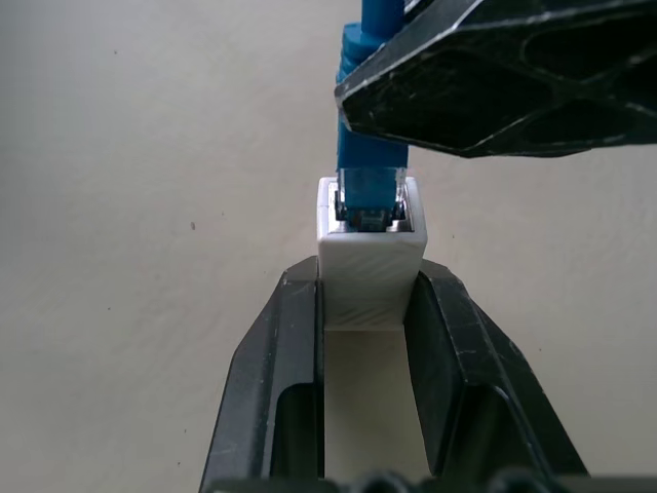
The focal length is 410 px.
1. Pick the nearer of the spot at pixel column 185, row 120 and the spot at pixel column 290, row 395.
The spot at pixel column 290, row 395.
